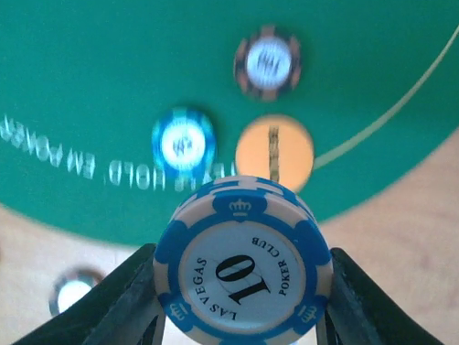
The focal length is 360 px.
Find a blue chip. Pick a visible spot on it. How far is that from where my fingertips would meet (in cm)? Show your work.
Where the fingertips would meet: pixel (244, 266), depth ≈ 9.5 cm
Blue chip: pixel (182, 135), depth ≈ 21.8 cm
Forward = object depth - fingertip depth = 21.8 - 9.5 = 12.3 cm
Right of the fingertips ≈ -3.7 cm
Down from the fingertips ≈ -3.6 cm
Straight-line distance = √(forward² + right² + down²) = √(12.3² + (-3.7)² + (-3.6)²) = 13.3 cm
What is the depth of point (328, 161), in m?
0.226
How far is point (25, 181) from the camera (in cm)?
23.9
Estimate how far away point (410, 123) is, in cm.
22.4
